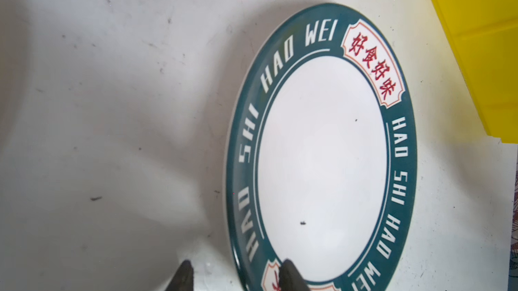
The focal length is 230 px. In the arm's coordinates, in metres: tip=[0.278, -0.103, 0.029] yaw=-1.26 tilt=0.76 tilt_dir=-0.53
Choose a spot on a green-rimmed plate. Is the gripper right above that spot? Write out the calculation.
Green-rimmed plate: at (322, 158)
Going straight down, the gripper lands at: (236, 270)
Offset right in the image ≈ 0.078 m
Offset up in the image ≈ 0.039 m
Image right, in the arm's axes = (cos(yaw), sin(yaw)) = (cos(-1.26), sin(-1.26)) = (0.306, -0.952)
Image up, in the arm's axes = (-sin(yaw), cos(yaw)) = (0.952, 0.306)
Move = offset right * image right + offset up * image up = 0.078 * (0.306, -0.952) + 0.039 * (0.952, 0.306) = (0.061, -0.062) m
Goal = tip + move = (0.278, -0.103) + (0.061, -0.062) = (0.339, -0.165) m
Distance to move = sqrt(0.061^2 + (-0.062)^2) = 0.087 m
Lined up (within 0.02 m)? 0.087 >= 0.02, so no
